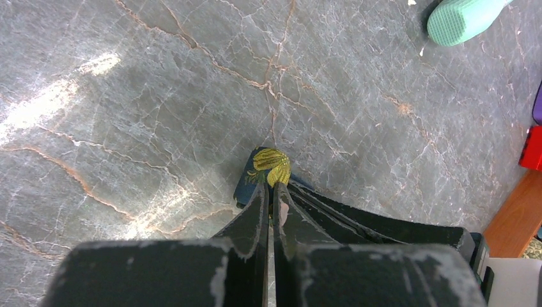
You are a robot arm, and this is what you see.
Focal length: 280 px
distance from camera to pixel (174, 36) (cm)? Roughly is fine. Along the camera's viewing axis, pixel (174, 36) is 16 centimetres out.
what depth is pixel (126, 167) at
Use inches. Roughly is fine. The camera sees pixel (126, 167) at a depth of 7 inches.
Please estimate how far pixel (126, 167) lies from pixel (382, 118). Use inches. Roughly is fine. The direct distance between pixel (126, 167) and pixel (382, 118) works out to 9 inches.
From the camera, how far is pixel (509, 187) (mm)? Pixel (509, 187) appears at a camera distance of 426 millimetres.
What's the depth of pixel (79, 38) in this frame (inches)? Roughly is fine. Seen from the camera, pixel (79, 38) lies at a depth of 6 inches.
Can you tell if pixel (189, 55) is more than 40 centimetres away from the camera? No.
